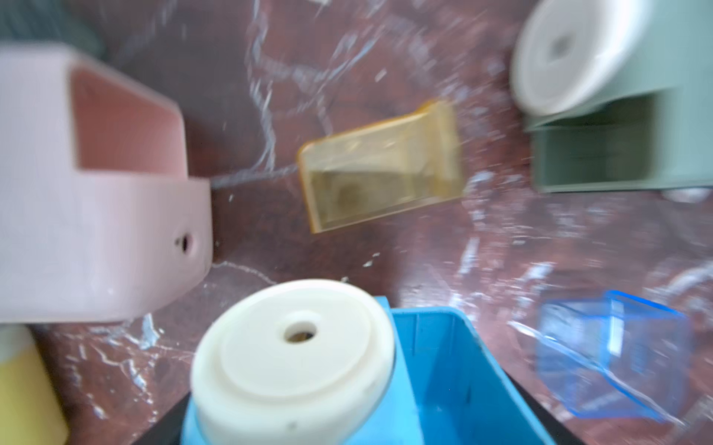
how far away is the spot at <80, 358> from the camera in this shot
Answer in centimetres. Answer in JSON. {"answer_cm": 13.0}
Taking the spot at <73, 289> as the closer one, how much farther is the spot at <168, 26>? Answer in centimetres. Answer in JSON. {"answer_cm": 4.4}
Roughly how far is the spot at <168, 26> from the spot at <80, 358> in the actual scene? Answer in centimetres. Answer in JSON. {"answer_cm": 16.4}
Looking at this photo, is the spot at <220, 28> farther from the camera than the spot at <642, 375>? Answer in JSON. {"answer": false}
